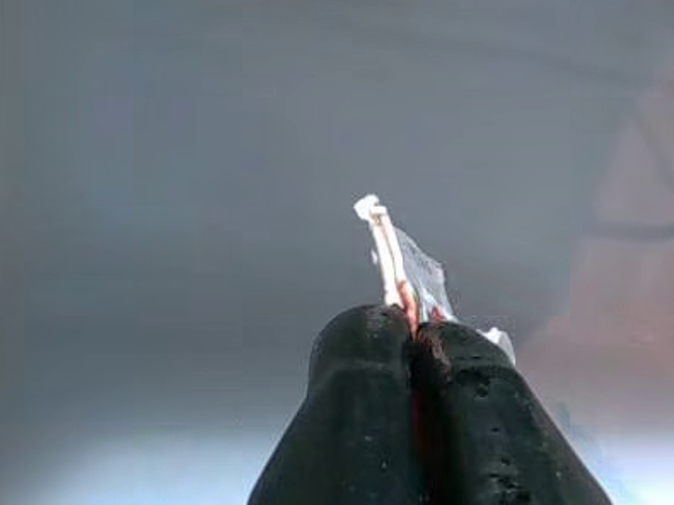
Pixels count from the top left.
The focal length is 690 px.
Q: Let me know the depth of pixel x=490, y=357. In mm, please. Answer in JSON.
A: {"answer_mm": 79}
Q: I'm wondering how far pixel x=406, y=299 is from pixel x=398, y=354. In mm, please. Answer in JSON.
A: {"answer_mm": 23}
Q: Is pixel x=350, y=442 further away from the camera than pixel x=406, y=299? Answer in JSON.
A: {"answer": false}
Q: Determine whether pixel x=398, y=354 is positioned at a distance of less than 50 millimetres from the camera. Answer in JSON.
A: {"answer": false}
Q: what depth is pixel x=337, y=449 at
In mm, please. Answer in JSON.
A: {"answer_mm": 63}
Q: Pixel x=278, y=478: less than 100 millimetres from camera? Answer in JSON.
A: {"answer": true}
